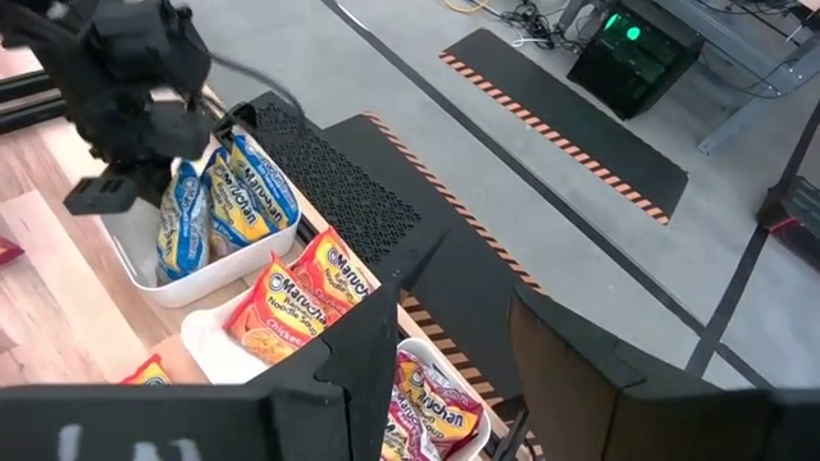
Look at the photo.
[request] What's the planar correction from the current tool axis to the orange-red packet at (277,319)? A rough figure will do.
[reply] 17 centimeters to the left, 20 centimeters down
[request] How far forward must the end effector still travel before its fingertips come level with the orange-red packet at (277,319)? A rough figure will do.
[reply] 30 centimeters
